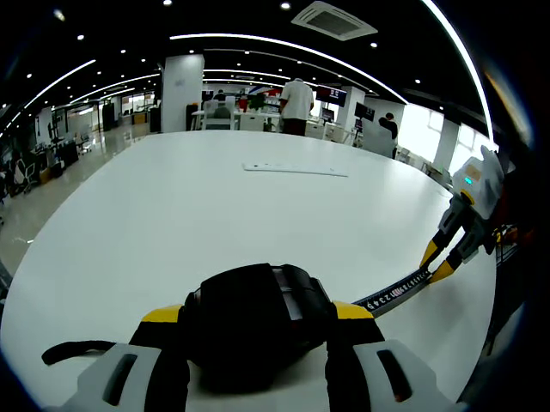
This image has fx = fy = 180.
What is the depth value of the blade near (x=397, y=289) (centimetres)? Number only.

15.9

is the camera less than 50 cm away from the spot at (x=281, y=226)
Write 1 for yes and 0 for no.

1

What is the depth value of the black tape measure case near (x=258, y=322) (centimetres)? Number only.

6.6

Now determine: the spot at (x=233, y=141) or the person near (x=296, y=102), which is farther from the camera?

person near (x=296, y=102)

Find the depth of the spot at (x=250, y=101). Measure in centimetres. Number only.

322.1

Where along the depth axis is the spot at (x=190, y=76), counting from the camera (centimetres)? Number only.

358.3

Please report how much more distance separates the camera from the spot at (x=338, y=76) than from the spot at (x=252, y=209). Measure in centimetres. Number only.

426.4

